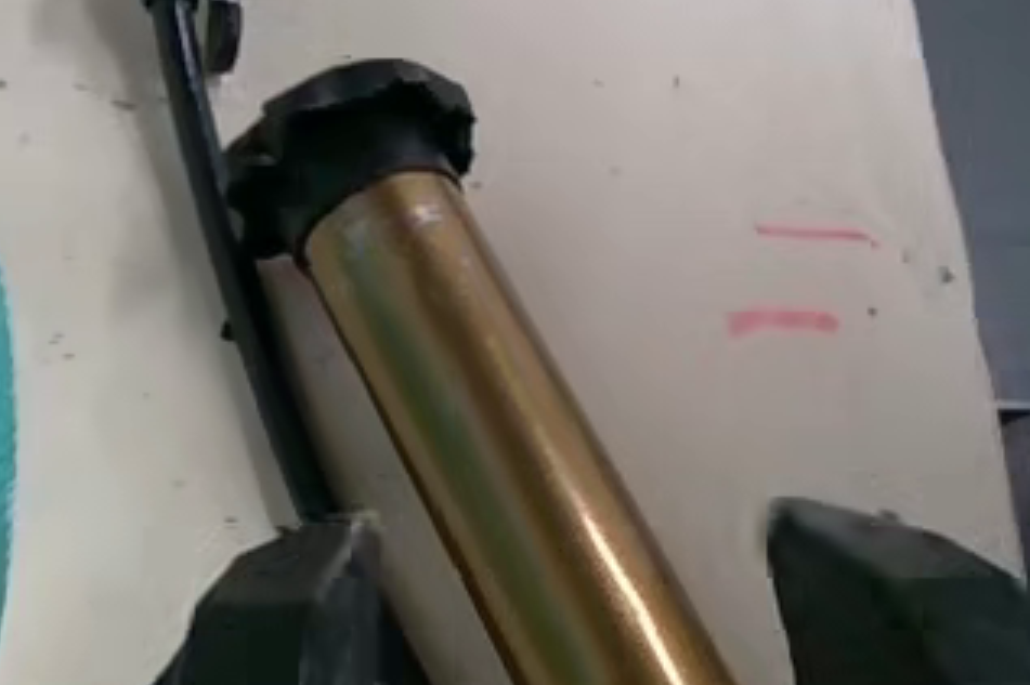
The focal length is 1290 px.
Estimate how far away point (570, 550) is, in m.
0.179
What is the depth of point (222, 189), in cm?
22.4
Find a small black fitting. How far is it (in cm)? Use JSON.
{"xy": [365, 121], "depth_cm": 20.2}
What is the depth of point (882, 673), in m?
0.080
